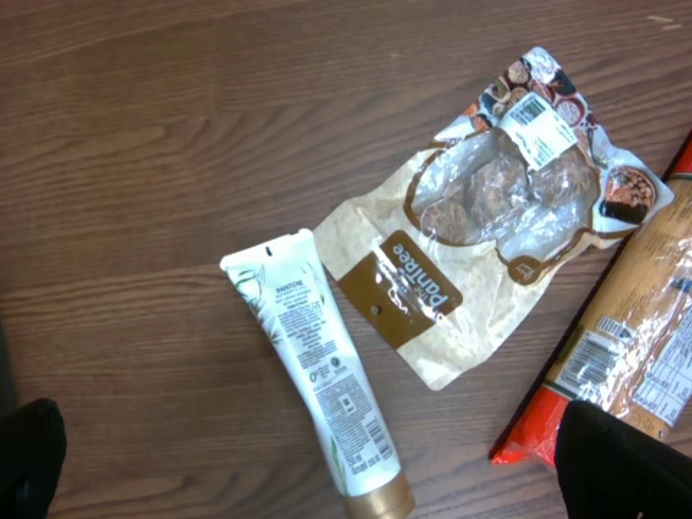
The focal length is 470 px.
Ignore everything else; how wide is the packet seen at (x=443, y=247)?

Just about 134 mm.

